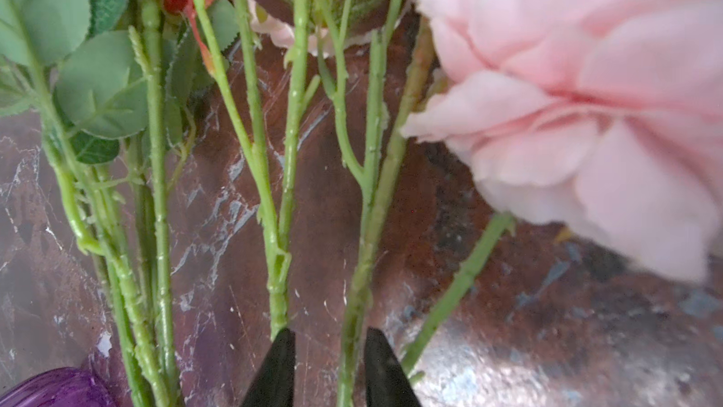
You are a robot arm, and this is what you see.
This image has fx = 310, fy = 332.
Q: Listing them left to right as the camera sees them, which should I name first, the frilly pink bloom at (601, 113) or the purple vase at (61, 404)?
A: the purple vase
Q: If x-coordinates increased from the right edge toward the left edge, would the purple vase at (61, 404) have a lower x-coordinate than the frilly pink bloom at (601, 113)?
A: no
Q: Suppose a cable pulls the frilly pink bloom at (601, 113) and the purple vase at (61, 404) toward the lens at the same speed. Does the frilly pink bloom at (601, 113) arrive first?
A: yes
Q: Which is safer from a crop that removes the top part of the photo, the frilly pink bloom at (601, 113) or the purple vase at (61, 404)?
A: the purple vase
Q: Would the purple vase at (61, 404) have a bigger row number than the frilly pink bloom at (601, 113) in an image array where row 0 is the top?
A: yes
